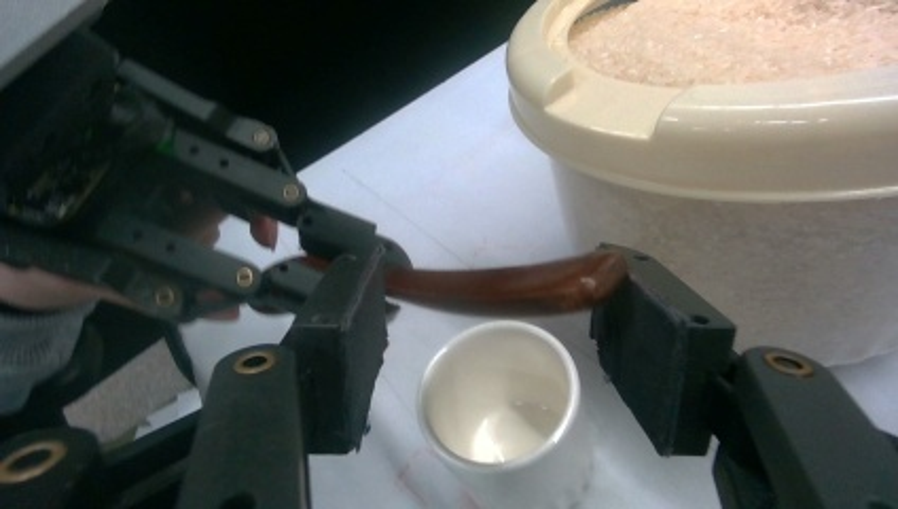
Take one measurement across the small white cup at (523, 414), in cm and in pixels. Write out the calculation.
Actual size ≈ 5.7 cm
Opposite edges: (425, 436), (578, 403)
Size in the image = √((578 - 425)² + (436 - 403)²) = 157 px
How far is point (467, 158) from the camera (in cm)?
42.6
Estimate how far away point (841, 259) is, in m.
0.141
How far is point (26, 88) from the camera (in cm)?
12.8
